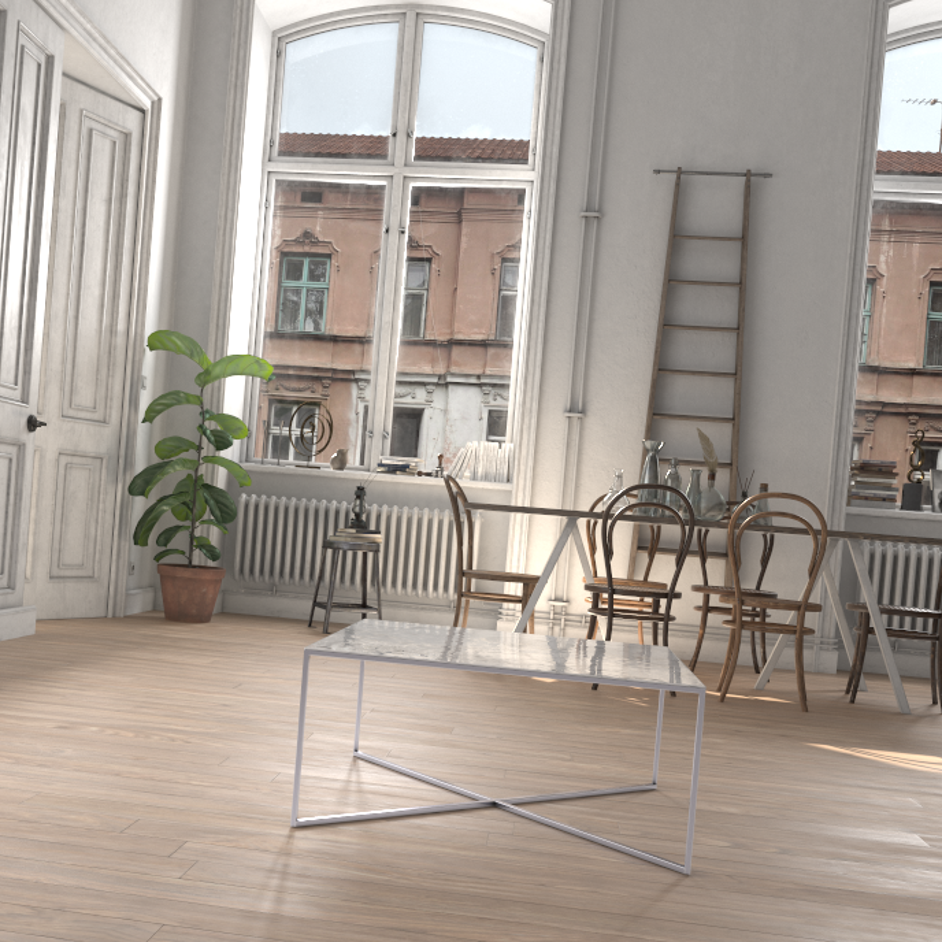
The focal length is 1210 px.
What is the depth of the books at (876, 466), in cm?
713.4
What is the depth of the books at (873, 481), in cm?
714.0
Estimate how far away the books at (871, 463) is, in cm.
714.4
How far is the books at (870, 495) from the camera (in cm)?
712.7
